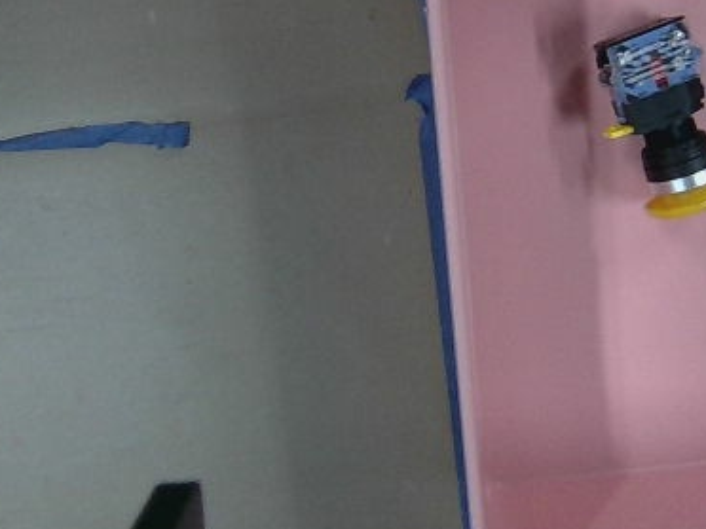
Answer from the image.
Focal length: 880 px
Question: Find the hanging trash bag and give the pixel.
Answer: not visible

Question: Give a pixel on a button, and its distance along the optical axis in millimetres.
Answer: [667, 120], 347 millimetres

